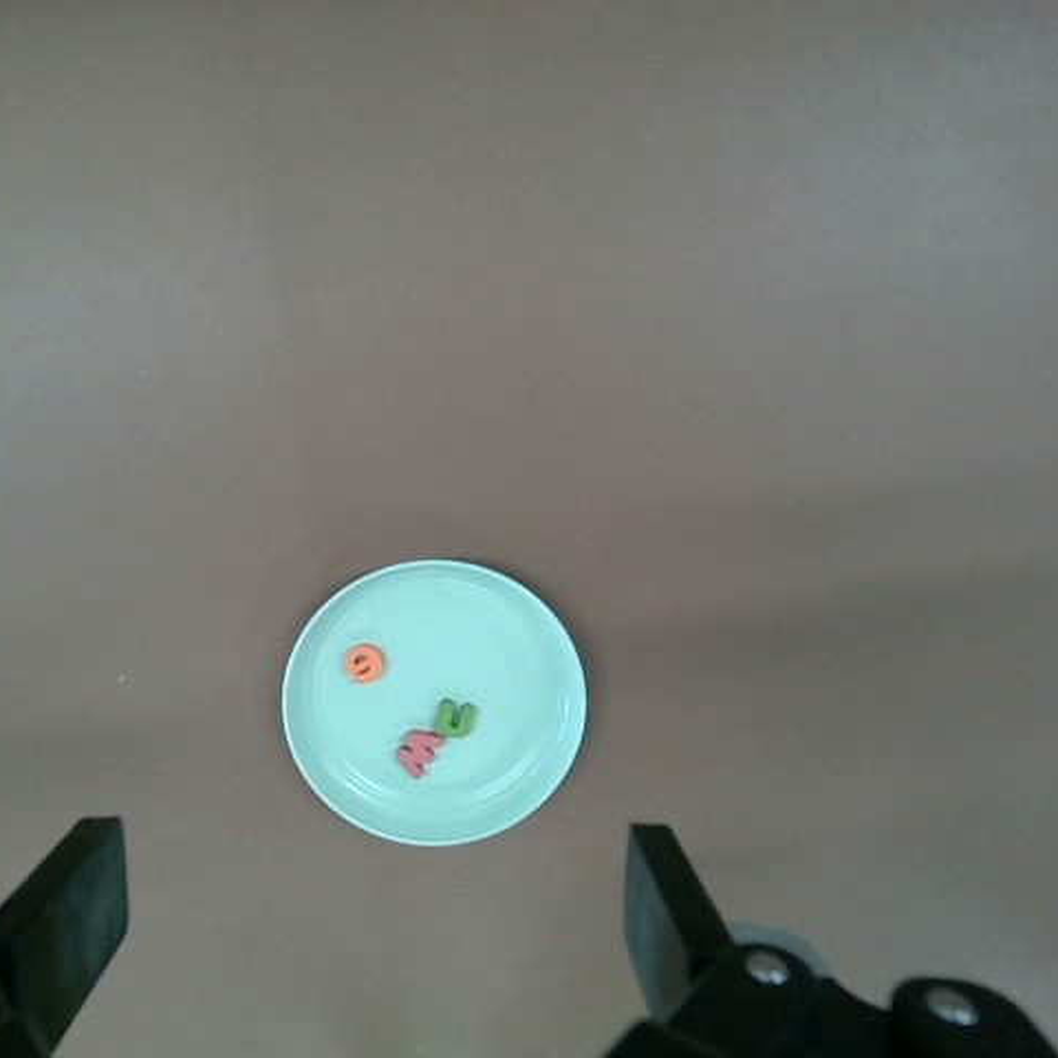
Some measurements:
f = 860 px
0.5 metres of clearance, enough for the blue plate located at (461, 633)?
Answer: Yes
